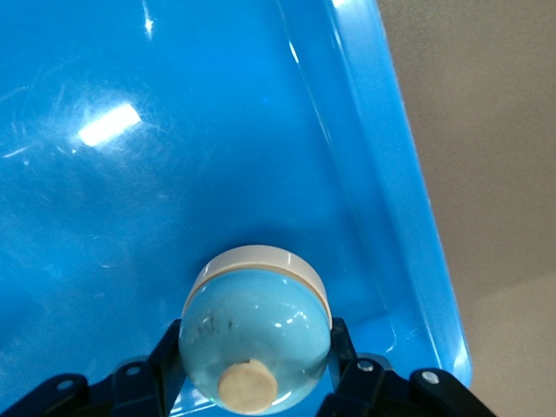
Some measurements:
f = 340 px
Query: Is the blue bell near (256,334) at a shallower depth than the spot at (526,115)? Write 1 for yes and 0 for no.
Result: 1
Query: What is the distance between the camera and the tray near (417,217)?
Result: 11.7 cm.
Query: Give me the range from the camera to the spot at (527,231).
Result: 15.6 cm.
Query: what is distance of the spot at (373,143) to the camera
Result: 10.8 cm.
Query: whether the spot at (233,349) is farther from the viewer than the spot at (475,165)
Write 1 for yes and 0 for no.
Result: 0
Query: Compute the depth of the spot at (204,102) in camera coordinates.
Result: 13.2 cm.
